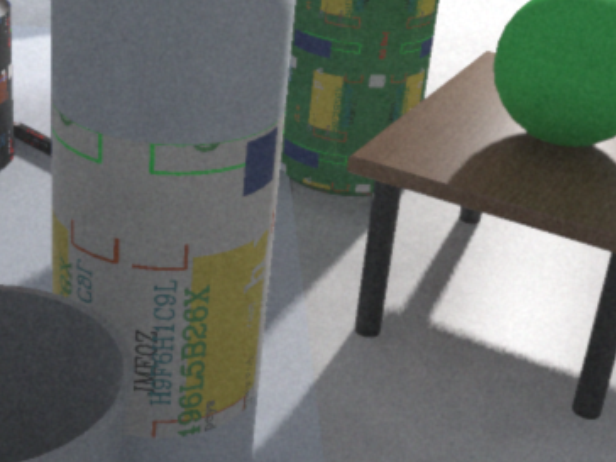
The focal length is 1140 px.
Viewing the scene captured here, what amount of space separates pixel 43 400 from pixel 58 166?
75mm

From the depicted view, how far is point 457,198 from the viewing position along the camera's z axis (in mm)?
465

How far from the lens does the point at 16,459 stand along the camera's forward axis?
37.0cm

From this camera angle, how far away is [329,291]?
56.1 centimetres

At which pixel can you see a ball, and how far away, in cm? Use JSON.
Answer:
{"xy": [577, 65], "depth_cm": 46.7}

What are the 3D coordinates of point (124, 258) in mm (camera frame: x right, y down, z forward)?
(-58, 9, 354)

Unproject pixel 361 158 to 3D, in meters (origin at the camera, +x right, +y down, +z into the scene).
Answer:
(0.022, -0.031, 0.480)

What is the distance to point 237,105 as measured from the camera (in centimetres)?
33.7

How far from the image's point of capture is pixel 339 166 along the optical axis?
63.7 cm

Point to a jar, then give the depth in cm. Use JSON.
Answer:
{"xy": [356, 39], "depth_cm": 60.1}

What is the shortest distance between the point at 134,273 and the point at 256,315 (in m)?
0.052

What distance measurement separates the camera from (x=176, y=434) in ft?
1.273

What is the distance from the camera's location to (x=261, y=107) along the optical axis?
34.5cm

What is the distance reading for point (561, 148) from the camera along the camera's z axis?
0.510 m
